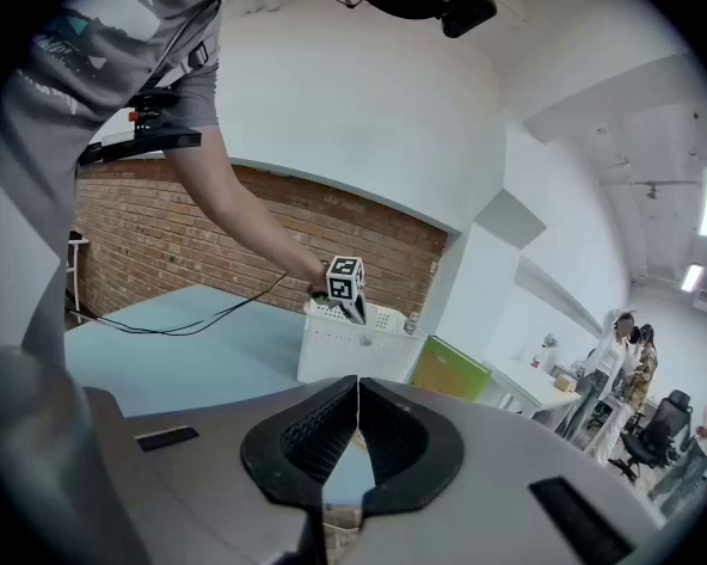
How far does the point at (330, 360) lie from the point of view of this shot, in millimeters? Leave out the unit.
437
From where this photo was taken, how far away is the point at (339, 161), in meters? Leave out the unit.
0.708
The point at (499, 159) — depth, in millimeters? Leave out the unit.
600
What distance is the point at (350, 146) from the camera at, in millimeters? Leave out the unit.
700
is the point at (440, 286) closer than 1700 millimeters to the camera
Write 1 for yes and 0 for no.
1
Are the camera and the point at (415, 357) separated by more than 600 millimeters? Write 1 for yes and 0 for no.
0
